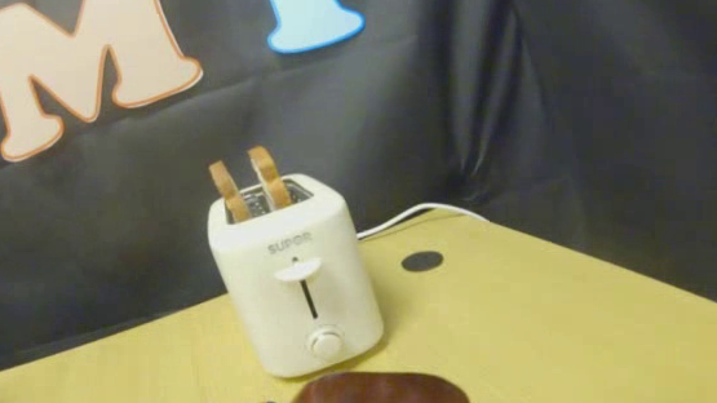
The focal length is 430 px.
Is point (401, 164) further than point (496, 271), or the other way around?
point (401, 164)

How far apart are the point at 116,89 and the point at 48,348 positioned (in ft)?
1.772

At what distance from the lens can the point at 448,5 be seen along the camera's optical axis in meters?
0.668

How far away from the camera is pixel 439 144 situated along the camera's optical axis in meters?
0.696

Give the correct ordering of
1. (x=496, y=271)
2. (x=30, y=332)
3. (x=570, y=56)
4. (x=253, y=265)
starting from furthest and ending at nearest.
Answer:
(x=570, y=56)
(x=30, y=332)
(x=496, y=271)
(x=253, y=265)

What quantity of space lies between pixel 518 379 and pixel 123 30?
73.8cm

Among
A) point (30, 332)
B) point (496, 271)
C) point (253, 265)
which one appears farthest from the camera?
point (30, 332)

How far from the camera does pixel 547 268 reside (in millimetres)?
425

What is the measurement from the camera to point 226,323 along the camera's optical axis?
466 mm

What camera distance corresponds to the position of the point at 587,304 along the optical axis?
34.3cm

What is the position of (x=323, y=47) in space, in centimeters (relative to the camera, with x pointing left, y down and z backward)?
(5.0, -29.1, -63.4)

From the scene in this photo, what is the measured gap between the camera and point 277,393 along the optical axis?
319mm

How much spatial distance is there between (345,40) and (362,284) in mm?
495

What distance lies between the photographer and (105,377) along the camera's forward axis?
0.379m

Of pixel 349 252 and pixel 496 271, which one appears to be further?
pixel 496 271

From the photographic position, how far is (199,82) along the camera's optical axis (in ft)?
1.941

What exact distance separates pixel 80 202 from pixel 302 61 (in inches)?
17.40

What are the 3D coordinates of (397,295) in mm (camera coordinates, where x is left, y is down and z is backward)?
(-45, 118, -447)

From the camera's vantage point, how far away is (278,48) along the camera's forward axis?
0.617 meters

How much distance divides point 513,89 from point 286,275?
637 mm

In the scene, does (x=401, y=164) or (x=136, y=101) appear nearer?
(x=136, y=101)

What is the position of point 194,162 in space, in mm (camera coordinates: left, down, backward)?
(256, -75, -607)

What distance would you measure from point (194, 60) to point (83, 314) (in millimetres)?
527
